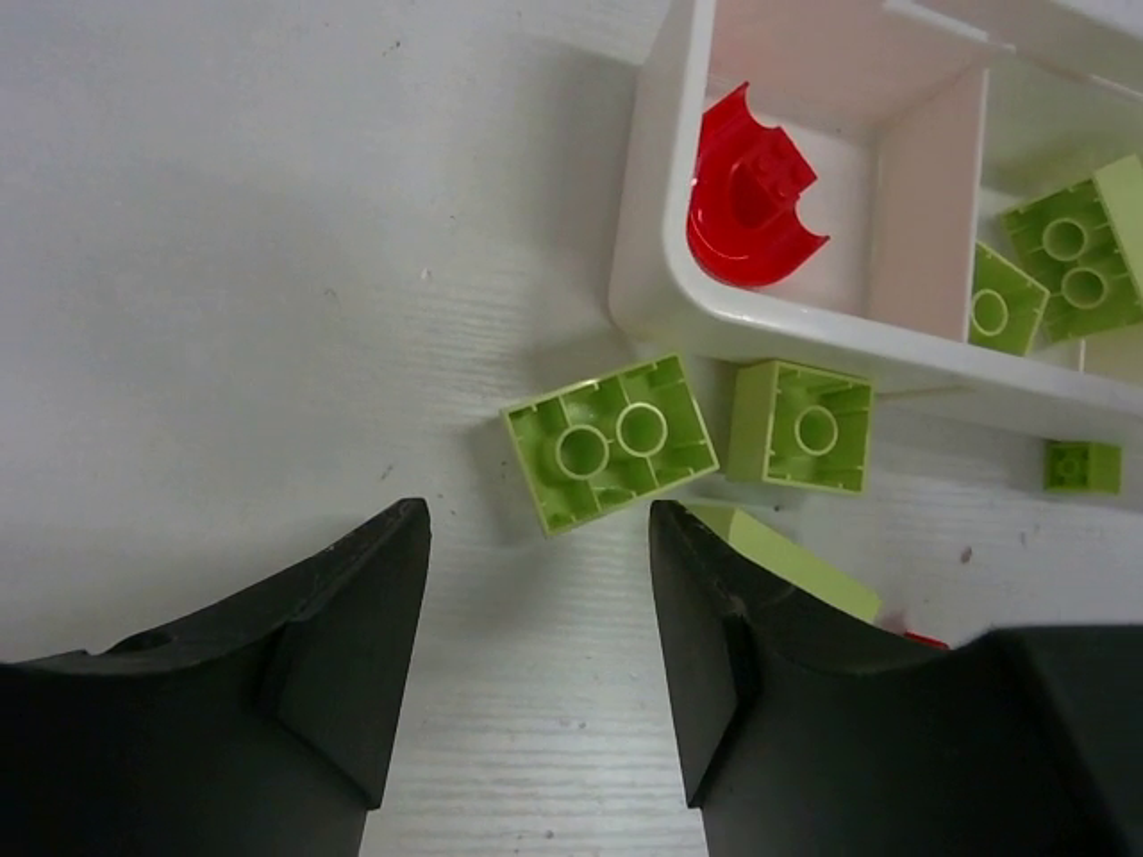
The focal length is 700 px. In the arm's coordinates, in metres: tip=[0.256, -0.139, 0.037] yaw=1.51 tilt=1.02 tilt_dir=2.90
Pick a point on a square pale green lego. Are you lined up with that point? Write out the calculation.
Square pale green lego: at (600, 445)
Where the gripper would land if lowered vertically: (535, 514)
Error right in the picture ~ 0.016 m
Error up in the picture ~ 0.016 m
Picture right, in the arm's axes = (cos(yaw), sin(yaw)) = (cos(1.51), sin(1.51)) = (0.061, 0.998)
Picture up, in the arm's axes = (-sin(yaw), cos(yaw)) = (-0.998, 0.061)
Move = error right * picture right + error up * picture up = 0.016 * (0.061, 0.998) + 0.016 * (-0.998, 0.061) = (-0.015, 0.017) m
New position = tip + move = (0.256, -0.139) + (-0.015, 0.017) = (0.241, -0.122) m
Length of the move = sqrt((-0.015)**2 + 0.017**2) = 0.023 m
Lined up (within 0.02 m)? 0.023 >= 0.02, so no
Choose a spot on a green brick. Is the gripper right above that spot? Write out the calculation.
Green brick: at (1090, 468)
Where the gripper would land if lowered vertically: (535, 514)
Error right in the picture ~ 0.183 m
Error up in the picture ~ 0.013 m
Picture right, in the arm's axes = (cos(yaw), sin(yaw)) = (cos(1.51), sin(1.51)) = (0.061, 0.998)
Picture up, in the arm's axes = (-sin(yaw), cos(yaw)) = (-0.998, 0.061)
Move = error right * picture right + error up * picture up = 0.183 * (0.061, 0.998) + 0.013 * (-0.998, 0.061) = (-0.002, 0.183) m
New position = tip + move = (0.256, -0.139) + (-0.002, 0.183) = (0.254, 0.044) m
Length of the move = sqrt((-0.002)**2 + 0.183**2) = 0.183 m
Lined up (within 0.02 m)? 0.183 >= 0.02, so no
